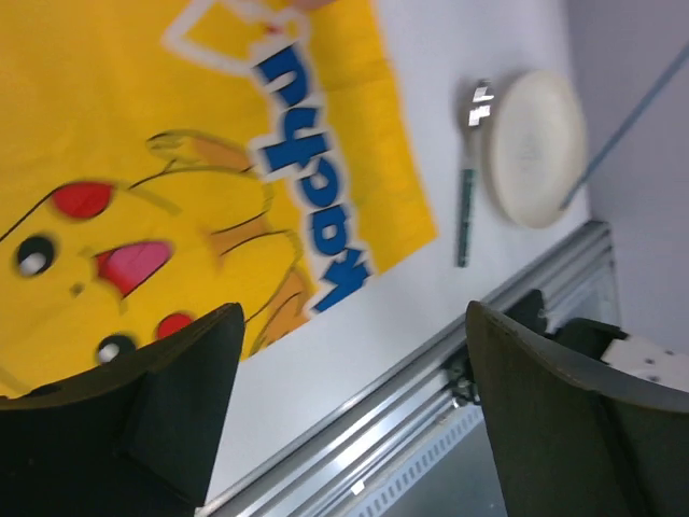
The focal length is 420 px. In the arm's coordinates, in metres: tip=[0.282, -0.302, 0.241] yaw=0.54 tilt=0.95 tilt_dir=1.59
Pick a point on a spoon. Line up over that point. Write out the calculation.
Spoon: pixel (481, 97)
Spot straight below the gripper: (196, 265)
Error right in the image ≈ 0.307 m
Error up in the image ≈ 0.169 m
Image right, in the arm's axes = (cos(yaw), sin(yaw)) = (cos(0.54), sin(0.54)) = (0.858, 0.514)
Image up, in the arm's axes = (-sin(yaw), cos(yaw)) = (-0.514, 0.858)
Move = error right · image right + error up · image up = 0.307 · (0.858, 0.514) + 0.169 · (-0.514, 0.858) = (0.177, 0.303) m
Goal = tip + move = (0.282, -0.302) + (0.177, 0.303) = (0.459, 0.001) m
Distance to move = √(0.177² + 0.303²) = 0.351 m
Lined up before moving (within 0.02 m)? 0.351 ≥ 0.02, so no
